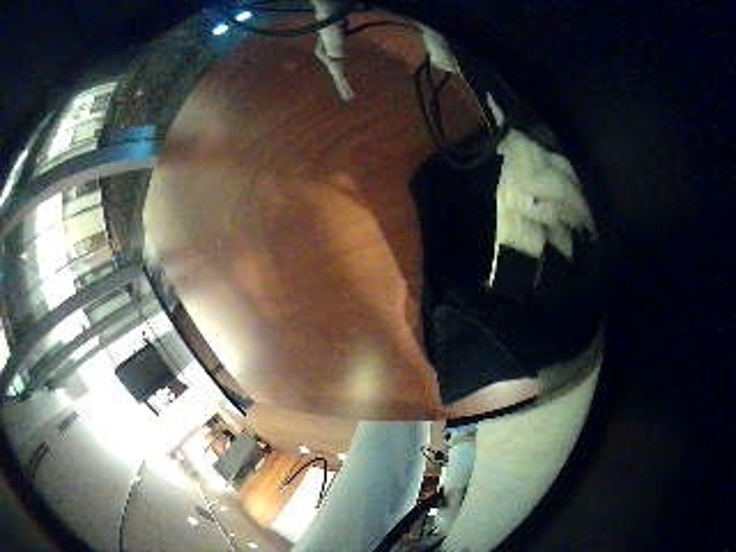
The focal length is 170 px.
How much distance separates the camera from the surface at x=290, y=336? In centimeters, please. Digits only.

23.3

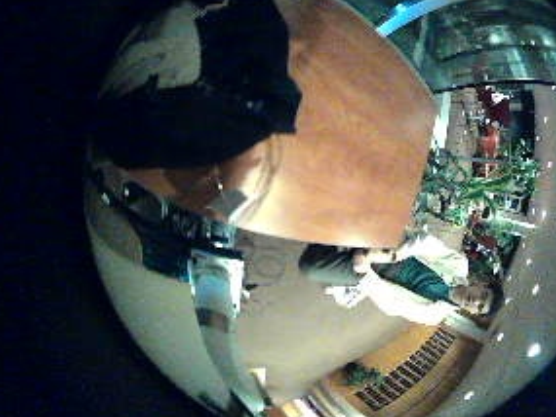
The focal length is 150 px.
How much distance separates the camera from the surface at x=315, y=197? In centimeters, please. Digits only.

29.7

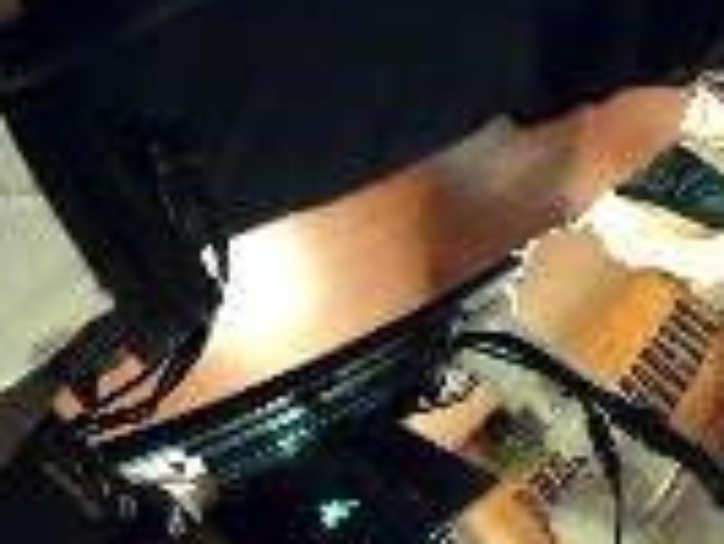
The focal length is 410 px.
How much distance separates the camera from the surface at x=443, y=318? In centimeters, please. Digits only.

49.6

